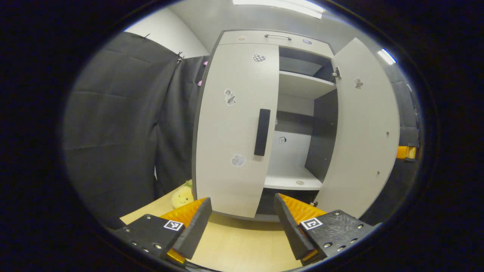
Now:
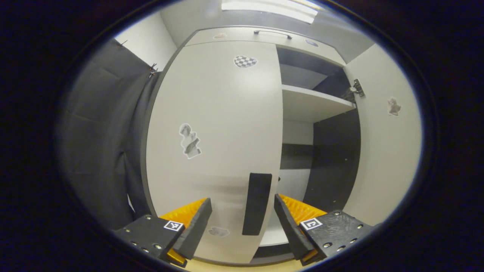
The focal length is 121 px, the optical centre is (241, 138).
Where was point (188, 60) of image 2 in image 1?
[225, 56]
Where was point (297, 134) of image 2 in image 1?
[302, 107]
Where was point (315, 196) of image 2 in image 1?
[313, 157]
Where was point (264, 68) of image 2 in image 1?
[270, 63]
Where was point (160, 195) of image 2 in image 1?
[206, 130]
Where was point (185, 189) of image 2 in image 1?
[225, 123]
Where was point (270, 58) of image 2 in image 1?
[274, 56]
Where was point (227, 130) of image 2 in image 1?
[250, 93]
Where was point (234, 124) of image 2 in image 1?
[253, 90]
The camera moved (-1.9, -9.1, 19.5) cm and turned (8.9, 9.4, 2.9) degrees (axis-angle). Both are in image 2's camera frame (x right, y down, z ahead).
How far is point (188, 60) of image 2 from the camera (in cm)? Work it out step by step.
Same point in image 1: (225, 56)
Lens distortion: too large to triangulate
Depth ~ 20.6 cm
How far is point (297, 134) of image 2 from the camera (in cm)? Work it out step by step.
Same point in image 1: (302, 107)
Lens distortion: too large to triangulate
Depth ~ 48.3 cm
